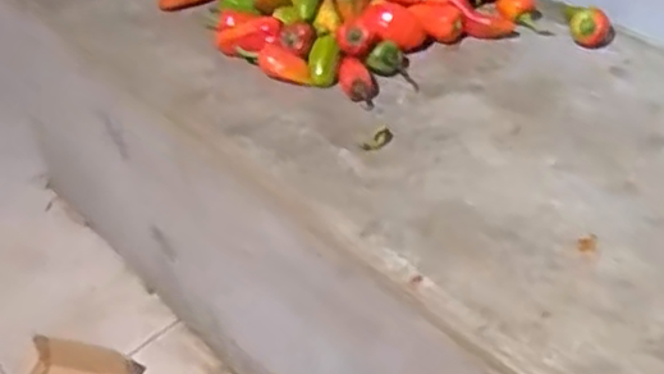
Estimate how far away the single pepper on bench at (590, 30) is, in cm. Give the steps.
Edge pixels: (568, 27), (613, 27)
Real size ~ 5.1 cm
Apparent size = 613 - 568 = 45 px
Focal length ~ 820 px
Distance from the camera = focal length * real size / apparent size = 820 * 5.1 / 45 = 92.9 cm
